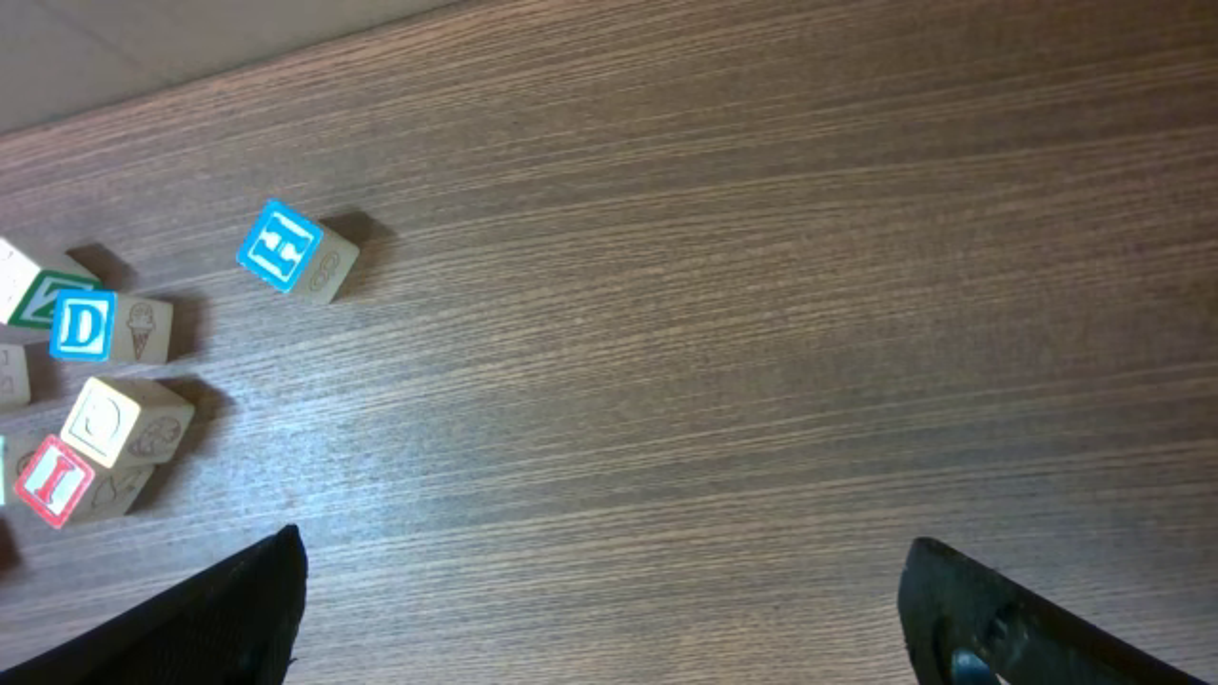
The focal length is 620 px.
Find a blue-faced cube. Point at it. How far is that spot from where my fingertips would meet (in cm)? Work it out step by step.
Where the fingertips would meet: at (602, 567), depth ~ 9.5 cm
Blue-faced cube: at (297, 255), depth ~ 25.0 cm
Ahead = object depth - fingertip depth = 25.0 - 9.5 = 15.5 cm
Right of the fingertips ~ -12.4 cm
Down from the fingertips ~ -6.9 cm
Total distance = sqrt(ahead**2 + right**2 + down**2) = sqrt(15.5**2 + (-12.4)**2 + (-6.9)**2) = 21.0 cm
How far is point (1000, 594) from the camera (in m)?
0.073
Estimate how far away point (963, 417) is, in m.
0.238
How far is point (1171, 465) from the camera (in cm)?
22.7
